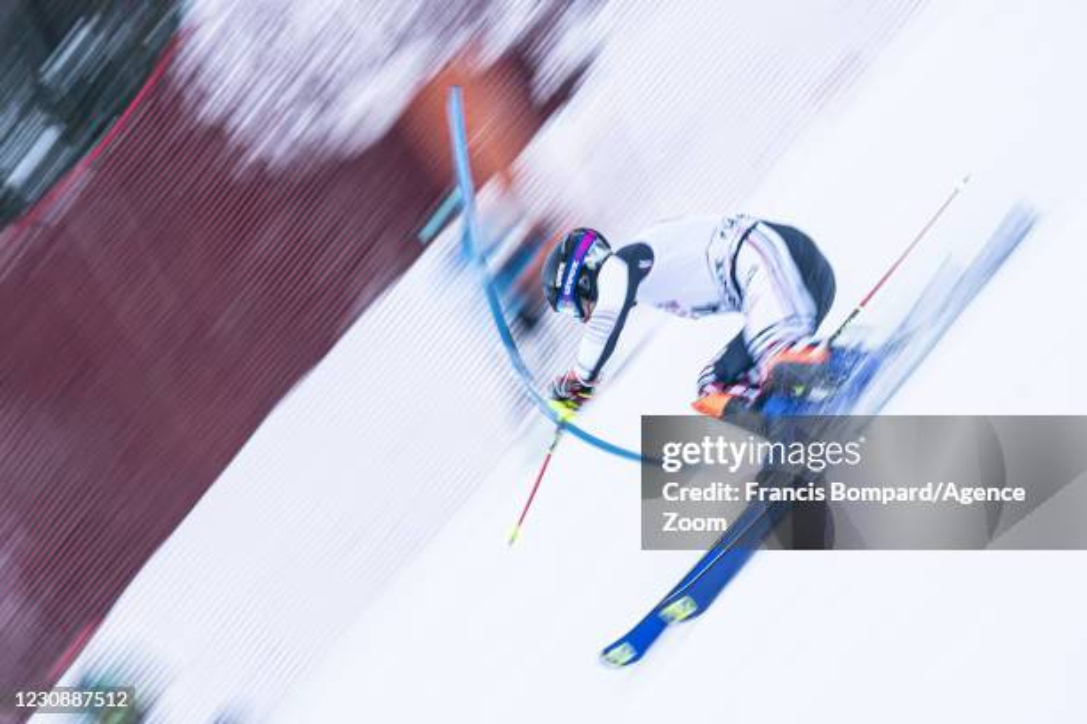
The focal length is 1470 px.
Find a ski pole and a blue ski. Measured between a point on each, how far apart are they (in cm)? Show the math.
Ski pole: pixel (899, 259), depth: about 405.5 cm
Blue ski: pixel (849, 400), depth: about 406.3 cm
Gap in the image plane: about 41.2 cm
Depth gap = 406.3 - 405.5 = 0.8 cm
Total distance = sqrt(gap in the image plane^2 + depth gap^2) = sqrt(41.2^2 + 0.8^2) = 41.2 cm
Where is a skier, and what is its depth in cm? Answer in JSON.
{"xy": [698, 290], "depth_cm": 407.1}
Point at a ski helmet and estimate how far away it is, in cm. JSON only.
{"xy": [574, 272], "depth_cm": 408.1}
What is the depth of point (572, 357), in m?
4.13
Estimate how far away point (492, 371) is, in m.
4.16
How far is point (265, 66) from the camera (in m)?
4.15
